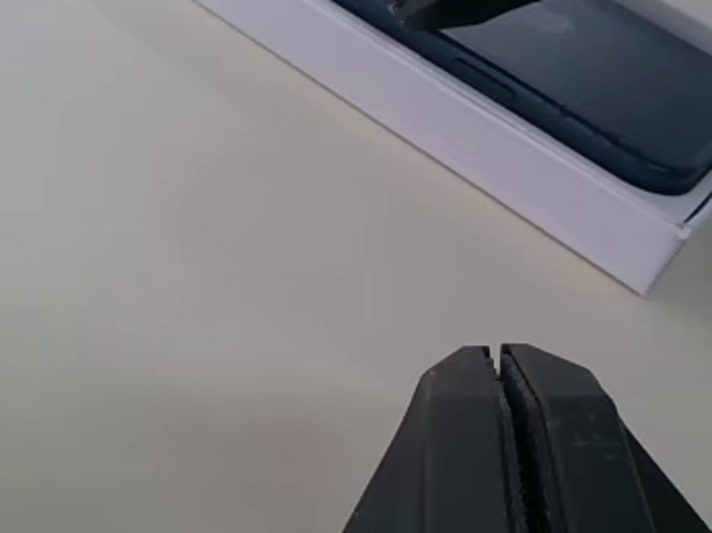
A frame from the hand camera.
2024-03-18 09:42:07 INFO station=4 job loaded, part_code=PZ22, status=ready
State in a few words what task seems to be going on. Placing or picking up a phone in a box
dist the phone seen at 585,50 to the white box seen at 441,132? 0.041 m
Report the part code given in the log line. The part code in the log line is PZ22.
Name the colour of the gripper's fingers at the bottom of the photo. Dark grey or black
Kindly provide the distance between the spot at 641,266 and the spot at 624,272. 0.006 m
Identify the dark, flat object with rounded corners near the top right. It looks like a smartphone.
